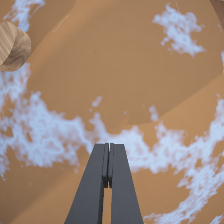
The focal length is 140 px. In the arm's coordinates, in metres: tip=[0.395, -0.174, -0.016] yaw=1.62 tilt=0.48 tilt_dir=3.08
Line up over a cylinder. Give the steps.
Cylinder: at (6, 47)
Spot straight below the gripper: (110, 142)
Offset right in the picture ≈ -0.077 m
Offset up in the picture ≈ 0.076 m
Picture right, in the arm's axes = (cos(yaw), sin(yaw)) = (cos(1.62), sin(1.62)) = (-0.049, 0.999)
Picture up, in the arm's axes = (-sin(yaw), cos(yaw)) = (-0.999, -0.049)
Move = offset right × picture right + offset up × picture up = -0.077 × (-0.049, 0.999) + 0.076 × (-0.999, -0.049) = (-0.072, -0.081) m
Target = tip + move = (0.395, -0.174) + (-0.072, -0.081) = (0.323, -0.255) m
Length of the move = √((-0.072)² + (-0.081)²) = 0.108 m
Lined up before moving (within 0.02 m)? 0.108 ≥ 0.02, so no
